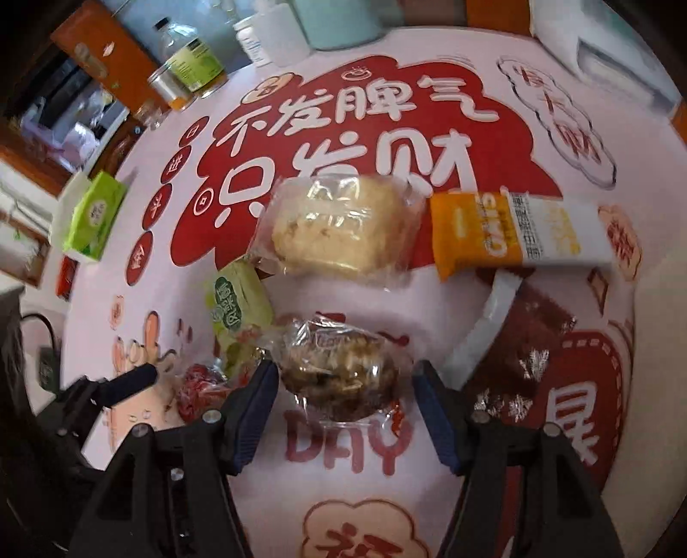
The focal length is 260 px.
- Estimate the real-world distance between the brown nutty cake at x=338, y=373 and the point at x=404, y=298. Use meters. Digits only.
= 0.057
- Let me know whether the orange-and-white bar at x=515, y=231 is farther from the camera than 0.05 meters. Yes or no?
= Yes
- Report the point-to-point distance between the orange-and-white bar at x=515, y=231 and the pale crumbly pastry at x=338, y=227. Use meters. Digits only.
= 0.091
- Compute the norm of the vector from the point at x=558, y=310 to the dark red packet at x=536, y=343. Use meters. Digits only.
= 0.025
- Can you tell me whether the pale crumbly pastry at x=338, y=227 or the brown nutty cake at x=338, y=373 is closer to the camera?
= brown nutty cake
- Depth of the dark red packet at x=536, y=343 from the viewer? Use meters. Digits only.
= 0.095
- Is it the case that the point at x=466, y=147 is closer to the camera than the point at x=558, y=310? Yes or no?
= No
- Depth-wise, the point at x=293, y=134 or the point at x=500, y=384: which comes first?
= point at x=500, y=384
